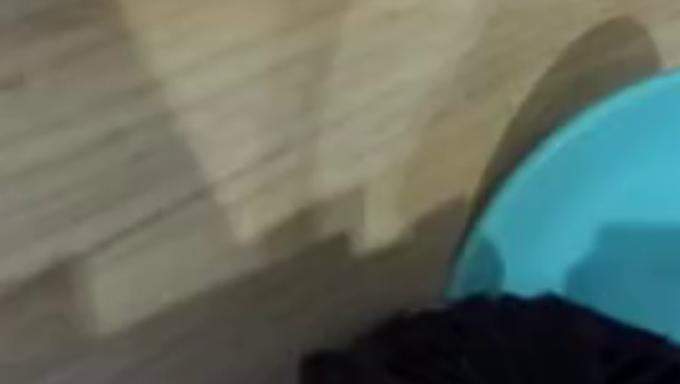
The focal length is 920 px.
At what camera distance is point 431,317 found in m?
0.185

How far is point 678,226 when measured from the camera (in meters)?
0.210

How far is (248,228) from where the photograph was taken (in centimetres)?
14.6

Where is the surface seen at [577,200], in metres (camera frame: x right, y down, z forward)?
(0.050, 0.002, 0.200)

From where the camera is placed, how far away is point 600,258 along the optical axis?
0.207 metres

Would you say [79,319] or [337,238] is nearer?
[79,319]

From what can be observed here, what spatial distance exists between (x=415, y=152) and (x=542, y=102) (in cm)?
3.2

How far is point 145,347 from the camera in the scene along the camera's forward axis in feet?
0.451

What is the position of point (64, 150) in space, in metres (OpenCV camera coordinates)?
(-0.035, -0.005, 0.114)

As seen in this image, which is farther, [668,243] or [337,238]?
[668,243]

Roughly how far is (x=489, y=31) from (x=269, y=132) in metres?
0.060

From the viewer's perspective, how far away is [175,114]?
0.126 metres

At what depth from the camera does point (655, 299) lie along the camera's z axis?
0.703ft

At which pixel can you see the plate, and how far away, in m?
(663, 216), 0.208 m

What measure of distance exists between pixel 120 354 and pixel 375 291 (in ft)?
0.209

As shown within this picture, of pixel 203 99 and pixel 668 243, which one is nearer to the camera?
pixel 203 99

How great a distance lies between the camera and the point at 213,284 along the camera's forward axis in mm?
144

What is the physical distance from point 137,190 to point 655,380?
0.101m
